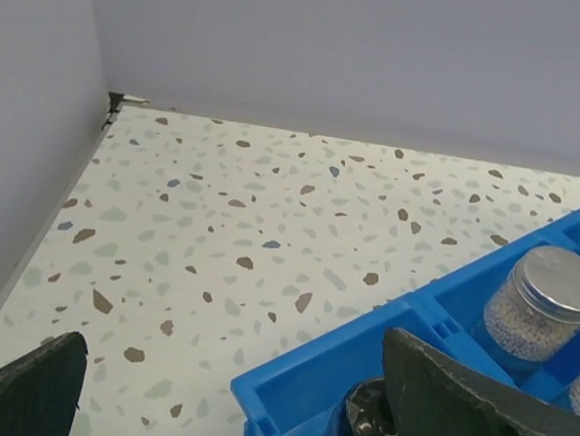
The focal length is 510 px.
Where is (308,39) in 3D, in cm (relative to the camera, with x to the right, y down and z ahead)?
(2.1, -22.0, 64.3)

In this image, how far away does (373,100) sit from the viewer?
691 millimetres

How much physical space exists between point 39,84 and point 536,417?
573 mm

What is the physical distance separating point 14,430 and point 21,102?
48.4 centimetres

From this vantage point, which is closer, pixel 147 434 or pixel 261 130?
pixel 147 434

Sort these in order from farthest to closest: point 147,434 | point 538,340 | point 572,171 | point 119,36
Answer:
point 572,171
point 119,36
point 147,434
point 538,340

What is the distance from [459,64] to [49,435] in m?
0.64

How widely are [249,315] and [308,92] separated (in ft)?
1.14

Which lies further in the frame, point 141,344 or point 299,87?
point 299,87

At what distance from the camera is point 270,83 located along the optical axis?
690 mm

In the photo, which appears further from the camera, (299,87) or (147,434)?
(299,87)

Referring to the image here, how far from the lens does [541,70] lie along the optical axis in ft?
2.09

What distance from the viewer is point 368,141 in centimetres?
71.4

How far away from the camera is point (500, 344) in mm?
369

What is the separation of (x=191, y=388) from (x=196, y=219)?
0.20 metres

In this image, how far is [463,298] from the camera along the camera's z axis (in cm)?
39.8

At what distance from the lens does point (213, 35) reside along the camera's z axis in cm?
65.3

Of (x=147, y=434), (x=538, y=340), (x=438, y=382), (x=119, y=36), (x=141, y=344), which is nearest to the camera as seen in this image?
(x=438, y=382)

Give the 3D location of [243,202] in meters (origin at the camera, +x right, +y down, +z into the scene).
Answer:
(-0.054, -0.017, 0.581)

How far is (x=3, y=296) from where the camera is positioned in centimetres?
45.6

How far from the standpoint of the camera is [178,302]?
0.47 metres

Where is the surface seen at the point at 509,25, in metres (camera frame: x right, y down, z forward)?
(0.252, -0.220, 0.606)

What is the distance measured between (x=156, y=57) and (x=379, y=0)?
0.963ft
